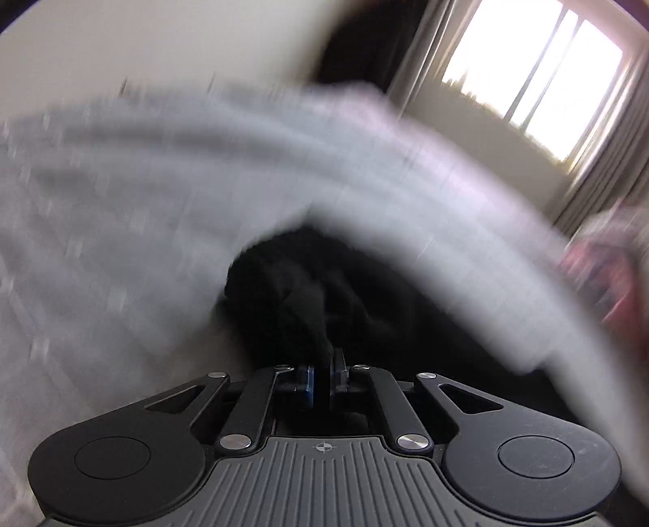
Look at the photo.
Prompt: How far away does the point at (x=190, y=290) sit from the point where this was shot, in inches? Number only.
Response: 8.7

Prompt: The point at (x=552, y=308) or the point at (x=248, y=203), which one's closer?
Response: point at (x=248, y=203)

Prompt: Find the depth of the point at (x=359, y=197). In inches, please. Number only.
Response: 17.9

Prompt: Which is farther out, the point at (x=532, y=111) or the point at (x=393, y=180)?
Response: point at (x=532, y=111)

